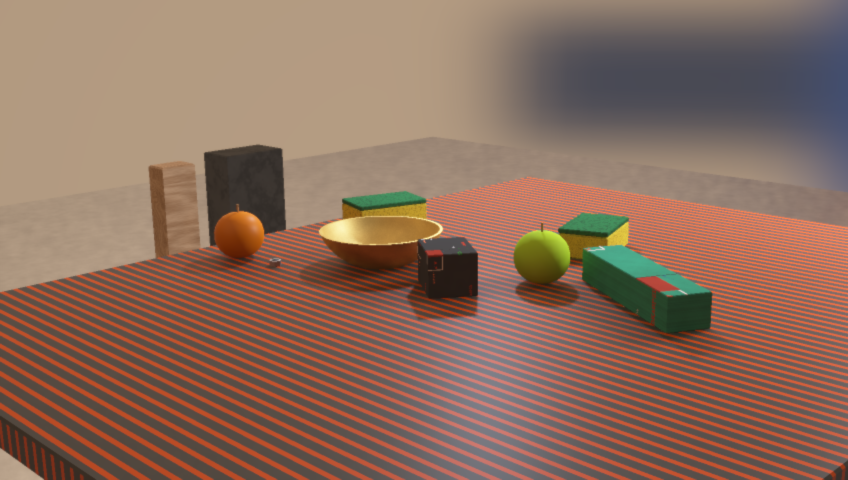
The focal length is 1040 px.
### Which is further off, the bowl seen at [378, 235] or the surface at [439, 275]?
The bowl seen at [378, 235].

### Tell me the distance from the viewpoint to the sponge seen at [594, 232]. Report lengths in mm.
1216 mm.

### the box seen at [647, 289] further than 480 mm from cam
Yes.

